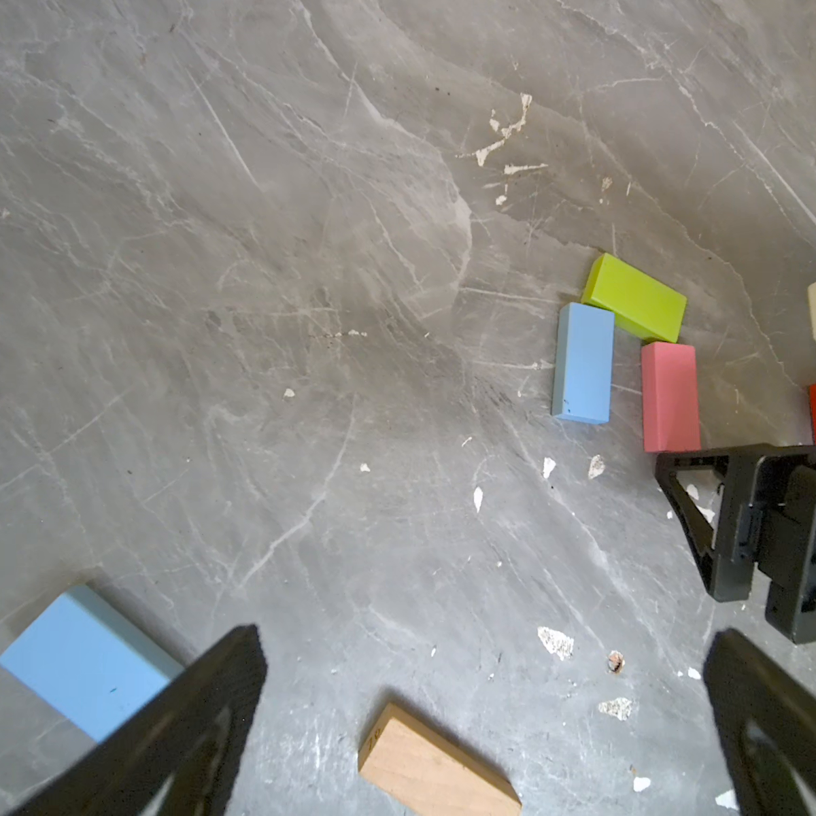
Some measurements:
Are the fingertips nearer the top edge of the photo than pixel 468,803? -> Yes
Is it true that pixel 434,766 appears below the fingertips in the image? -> Yes
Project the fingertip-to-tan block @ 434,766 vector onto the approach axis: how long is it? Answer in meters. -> Approx. 0.048 metres
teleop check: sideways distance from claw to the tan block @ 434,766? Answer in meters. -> 0.018 metres left
